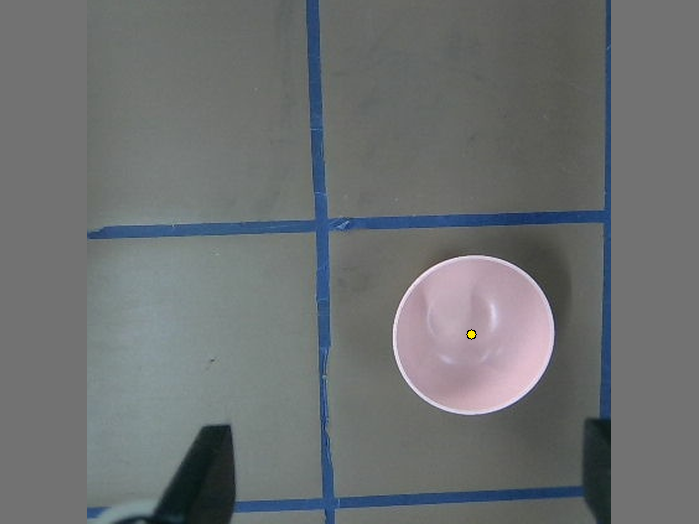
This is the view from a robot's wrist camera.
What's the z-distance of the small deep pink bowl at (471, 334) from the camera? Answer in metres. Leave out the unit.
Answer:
0.474
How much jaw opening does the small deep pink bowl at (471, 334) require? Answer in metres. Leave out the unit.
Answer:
0.118
